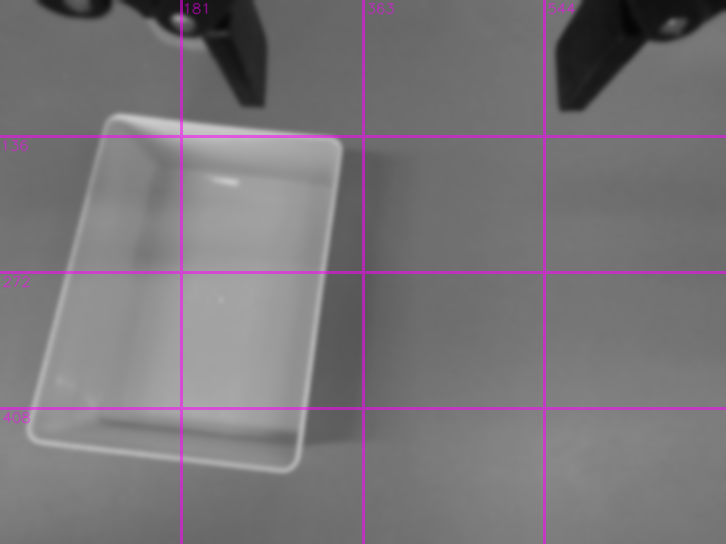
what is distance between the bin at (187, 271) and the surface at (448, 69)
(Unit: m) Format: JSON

{"estimate_m": 0.404}

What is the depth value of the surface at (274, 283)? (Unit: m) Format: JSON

{"estimate_m": 0.568}

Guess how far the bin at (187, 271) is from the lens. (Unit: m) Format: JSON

{"estimate_m": 0.569}

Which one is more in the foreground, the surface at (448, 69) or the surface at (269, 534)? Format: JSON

{"estimate": "surface at (269, 534)"}

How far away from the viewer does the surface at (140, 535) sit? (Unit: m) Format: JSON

{"estimate_m": 0.505}

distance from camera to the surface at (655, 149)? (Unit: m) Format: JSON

{"estimate_m": 0.602}

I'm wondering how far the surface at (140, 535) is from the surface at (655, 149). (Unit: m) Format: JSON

{"estimate_m": 0.728}

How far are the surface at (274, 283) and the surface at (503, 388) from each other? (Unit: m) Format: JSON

{"estimate_m": 0.279}

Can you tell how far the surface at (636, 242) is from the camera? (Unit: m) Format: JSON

{"estimate_m": 0.576}

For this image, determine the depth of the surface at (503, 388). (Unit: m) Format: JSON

{"estimate_m": 0.539}

